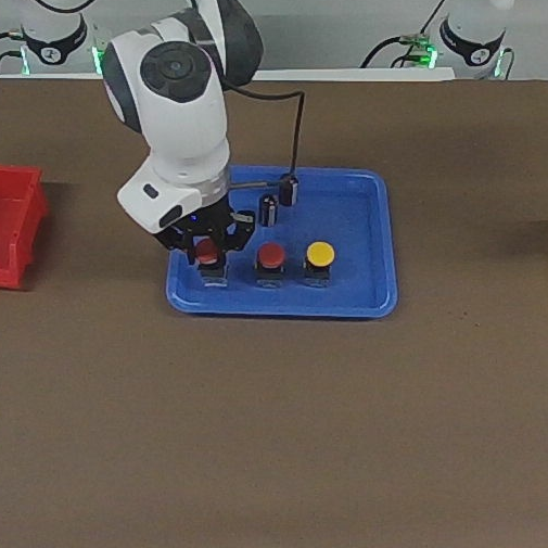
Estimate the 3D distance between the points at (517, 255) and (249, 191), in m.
0.432
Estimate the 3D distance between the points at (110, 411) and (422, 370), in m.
0.427
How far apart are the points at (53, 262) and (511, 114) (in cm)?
82.8
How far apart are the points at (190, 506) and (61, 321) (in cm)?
31.7
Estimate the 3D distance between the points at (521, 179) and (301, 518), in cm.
64.9
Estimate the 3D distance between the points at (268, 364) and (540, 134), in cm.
64.4
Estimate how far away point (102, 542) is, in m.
0.787
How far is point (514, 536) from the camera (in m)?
0.795
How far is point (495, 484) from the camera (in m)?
0.835
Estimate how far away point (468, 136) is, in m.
1.168
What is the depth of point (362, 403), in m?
0.894
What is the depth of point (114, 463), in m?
0.842
